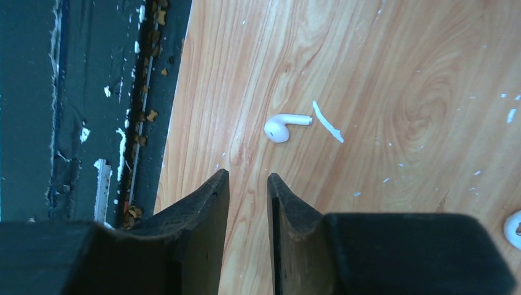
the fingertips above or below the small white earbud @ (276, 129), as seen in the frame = below
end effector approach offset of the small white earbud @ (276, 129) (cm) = 4.4
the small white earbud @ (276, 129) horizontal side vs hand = right
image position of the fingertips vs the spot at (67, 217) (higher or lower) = higher
